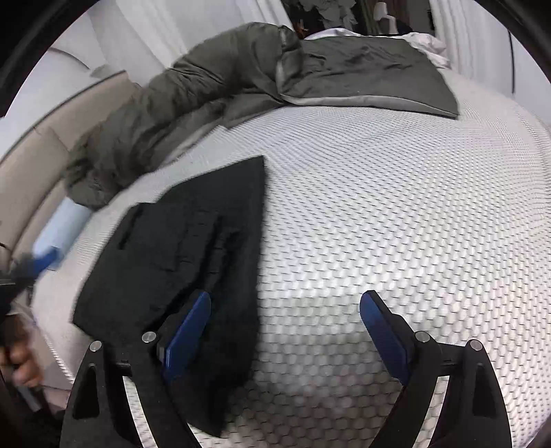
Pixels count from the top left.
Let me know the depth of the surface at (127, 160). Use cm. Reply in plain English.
Measured from the camera, the surface at (127, 160) is 54.0 cm away.

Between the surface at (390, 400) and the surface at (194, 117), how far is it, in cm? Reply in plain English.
The segment joining the surface at (194, 117) and the surface at (390, 400) has a length of 76.9 cm.

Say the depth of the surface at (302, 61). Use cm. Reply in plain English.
Relative to the camera, the surface at (302, 61) sits at a depth of 49.3 cm.

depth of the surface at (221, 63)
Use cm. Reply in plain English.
The range from the camera to the surface at (221, 63) is 49.2 cm.

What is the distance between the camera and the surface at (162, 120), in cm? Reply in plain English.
Relative to the camera, the surface at (162, 120) sits at a depth of 52.8 cm.

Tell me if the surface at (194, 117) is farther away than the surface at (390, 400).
Yep.

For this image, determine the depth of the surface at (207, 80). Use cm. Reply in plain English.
The photo places the surface at (207, 80) at a depth of 51.8 cm.

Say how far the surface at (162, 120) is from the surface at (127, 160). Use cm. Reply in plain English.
Going straight from the surface at (162, 120) to the surface at (127, 160) covers 17.8 cm.

